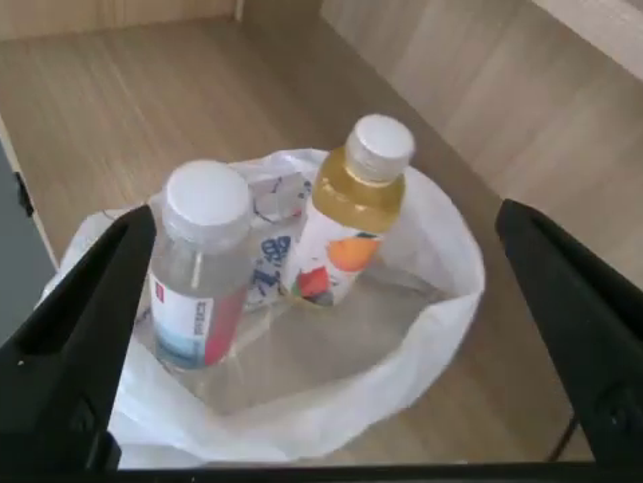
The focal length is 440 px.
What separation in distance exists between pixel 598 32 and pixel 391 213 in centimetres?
16.2

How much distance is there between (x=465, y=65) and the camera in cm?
51.2

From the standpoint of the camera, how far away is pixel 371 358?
0.36m

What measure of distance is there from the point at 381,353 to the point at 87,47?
0.50 metres

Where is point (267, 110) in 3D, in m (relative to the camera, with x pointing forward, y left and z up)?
(0.523, 0.066, 0.158)

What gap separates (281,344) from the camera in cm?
35.9

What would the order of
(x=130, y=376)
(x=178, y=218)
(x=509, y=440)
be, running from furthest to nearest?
(x=509, y=440), (x=130, y=376), (x=178, y=218)

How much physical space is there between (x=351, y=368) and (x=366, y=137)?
0.19 m

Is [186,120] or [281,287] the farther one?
[186,120]

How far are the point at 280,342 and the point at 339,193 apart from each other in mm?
145

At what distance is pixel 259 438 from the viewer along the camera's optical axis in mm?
254

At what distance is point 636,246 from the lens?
1.451ft

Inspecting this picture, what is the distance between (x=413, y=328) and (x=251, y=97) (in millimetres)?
356

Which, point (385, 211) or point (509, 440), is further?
point (509, 440)

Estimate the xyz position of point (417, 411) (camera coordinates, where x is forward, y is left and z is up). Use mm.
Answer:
(364, -78, -140)

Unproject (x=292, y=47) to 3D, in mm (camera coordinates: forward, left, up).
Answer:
(611, 41, 274)

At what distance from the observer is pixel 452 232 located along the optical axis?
34.0cm

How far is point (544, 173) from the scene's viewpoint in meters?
0.49

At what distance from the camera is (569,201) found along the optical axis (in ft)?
1.56

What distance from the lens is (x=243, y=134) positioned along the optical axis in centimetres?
49.0

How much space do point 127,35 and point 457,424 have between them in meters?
0.58

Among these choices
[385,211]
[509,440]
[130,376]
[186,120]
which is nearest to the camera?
[130,376]

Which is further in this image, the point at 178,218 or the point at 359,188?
the point at 359,188
